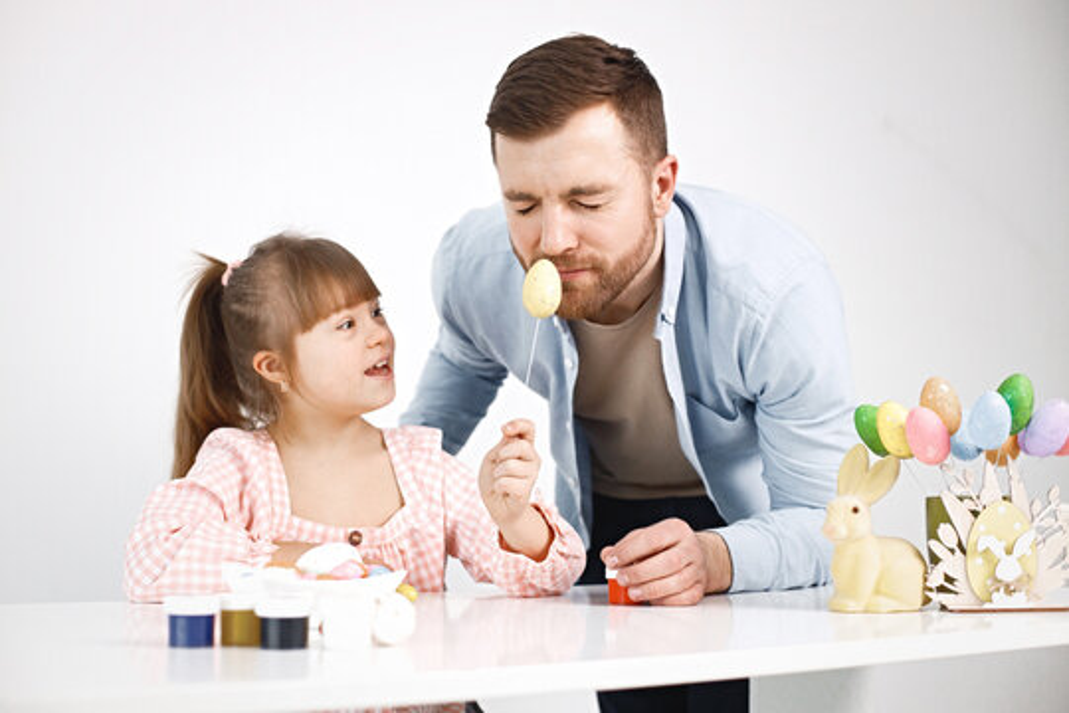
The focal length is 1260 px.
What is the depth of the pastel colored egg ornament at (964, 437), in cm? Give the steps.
Edge pixels: (966, 417), (966, 462)
Real span ≈ 4.9 cm
Span in the image = 462 − 417 = 45 px
Depth = focal length × real span / span in the image = 1260 × 4.9 / 45 = 137.2 cm
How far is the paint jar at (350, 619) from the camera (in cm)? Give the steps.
Edge pixels: (318, 617), (373, 617)
Real span ≈ 4.8 cm
Span in the image = 373 − 318 = 55 px
Depth = focal length × real span / span in the image = 1260 × 4.8 / 55 = 110.0 cm
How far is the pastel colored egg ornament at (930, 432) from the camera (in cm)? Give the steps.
Edge pixels: (927, 408), (927, 465)
Real span ≈ 6.2 cm
Span in the image = 465 − 408 = 57 px
Depth = focal length × real span / span in the image = 1260 × 6.2 / 57 = 137.1 cm
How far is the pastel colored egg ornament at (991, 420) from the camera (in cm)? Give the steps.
Edge pixels: (989, 390), (989, 450)
Real span ≈ 6.3 cm
Span in the image = 450 − 390 = 60 px
Depth = focal length × real span / span in the image = 1260 × 6.3 / 60 = 132.3 cm
